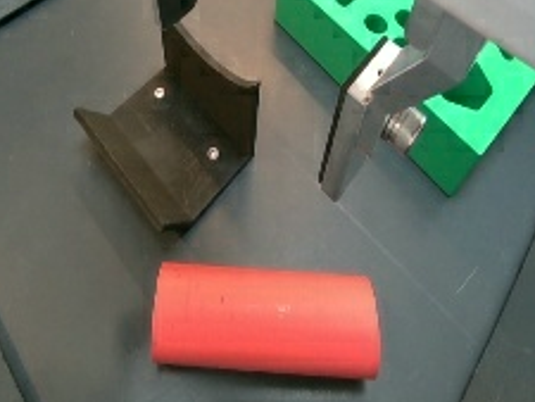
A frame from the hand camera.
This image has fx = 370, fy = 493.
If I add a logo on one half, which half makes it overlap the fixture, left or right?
left

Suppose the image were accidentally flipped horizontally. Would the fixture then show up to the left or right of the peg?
right

